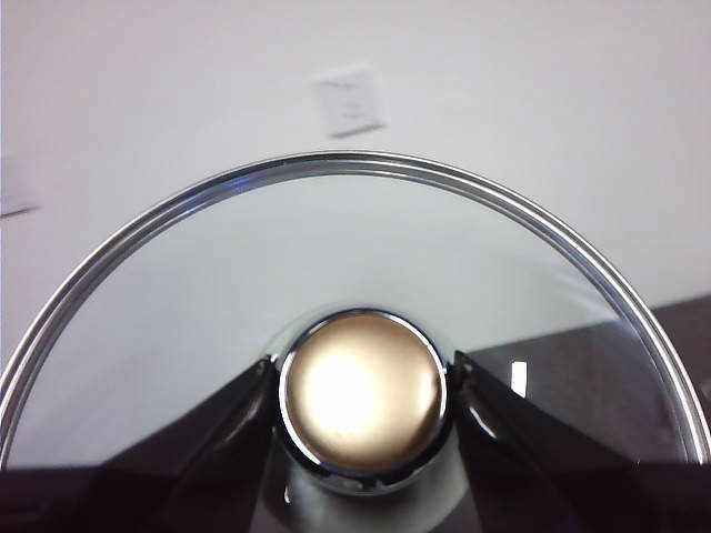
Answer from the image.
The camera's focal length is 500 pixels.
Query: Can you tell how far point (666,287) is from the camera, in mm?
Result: Estimated at 823 mm.
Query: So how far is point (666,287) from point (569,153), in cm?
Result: Around 27.8 cm.
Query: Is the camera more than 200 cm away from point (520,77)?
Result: no
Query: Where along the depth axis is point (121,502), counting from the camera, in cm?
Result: Depth: 6.0 cm.
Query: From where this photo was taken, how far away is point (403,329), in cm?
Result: The camera is 11.7 cm from point (403,329).
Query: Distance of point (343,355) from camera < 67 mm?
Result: no
